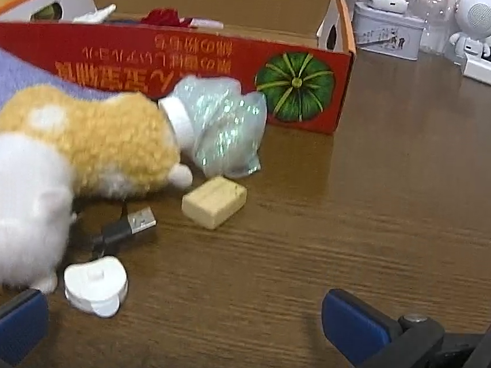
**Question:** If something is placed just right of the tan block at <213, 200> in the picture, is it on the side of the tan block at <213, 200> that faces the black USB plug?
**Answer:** no

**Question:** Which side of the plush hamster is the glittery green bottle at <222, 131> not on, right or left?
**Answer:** left

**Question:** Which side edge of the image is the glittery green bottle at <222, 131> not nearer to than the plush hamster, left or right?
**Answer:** left

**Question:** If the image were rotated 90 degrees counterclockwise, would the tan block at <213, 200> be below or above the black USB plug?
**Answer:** above

